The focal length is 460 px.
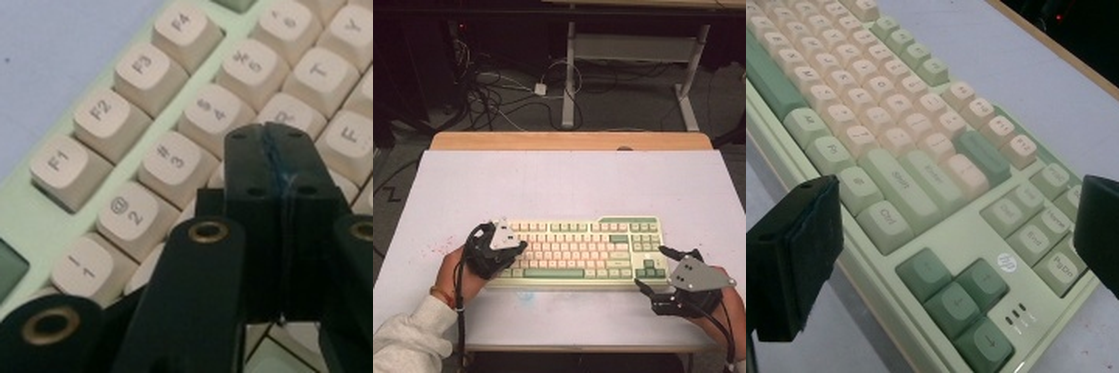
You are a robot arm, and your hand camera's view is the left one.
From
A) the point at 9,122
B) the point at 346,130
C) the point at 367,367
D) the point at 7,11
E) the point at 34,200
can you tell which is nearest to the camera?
the point at 367,367

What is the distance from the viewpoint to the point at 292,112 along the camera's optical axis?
0.420ft

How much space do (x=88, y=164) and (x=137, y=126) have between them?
1.8cm

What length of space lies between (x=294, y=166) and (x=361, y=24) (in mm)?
69

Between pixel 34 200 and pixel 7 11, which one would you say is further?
pixel 7 11

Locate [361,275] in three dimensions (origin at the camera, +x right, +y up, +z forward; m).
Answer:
(0.026, -0.013, 0.065)

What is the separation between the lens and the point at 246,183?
8.9cm

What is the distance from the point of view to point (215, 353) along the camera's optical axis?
2.13 inches

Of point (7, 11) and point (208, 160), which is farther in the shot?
point (7, 11)

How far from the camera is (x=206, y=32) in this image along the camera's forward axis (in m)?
0.14

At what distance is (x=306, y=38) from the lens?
137 millimetres

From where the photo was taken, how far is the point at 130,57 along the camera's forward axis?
143 millimetres

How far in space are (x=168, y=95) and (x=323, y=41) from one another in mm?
51

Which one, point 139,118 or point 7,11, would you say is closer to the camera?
point 139,118

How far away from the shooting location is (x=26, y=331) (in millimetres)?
63

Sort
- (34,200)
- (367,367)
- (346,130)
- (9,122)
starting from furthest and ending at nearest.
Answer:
(9,122) > (34,200) > (346,130) > (367,367)

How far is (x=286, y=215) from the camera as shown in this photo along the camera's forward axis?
0.08 metres

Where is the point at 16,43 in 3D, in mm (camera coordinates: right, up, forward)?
(-78, 67, 222)

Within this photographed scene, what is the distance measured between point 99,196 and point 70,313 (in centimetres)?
7.2

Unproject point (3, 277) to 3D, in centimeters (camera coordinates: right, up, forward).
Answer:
(-4.9, -2.5, 13.0)

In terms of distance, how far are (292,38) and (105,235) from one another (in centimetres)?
8.0

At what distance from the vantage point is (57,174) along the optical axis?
13.4cm

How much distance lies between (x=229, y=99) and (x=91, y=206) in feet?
0.17
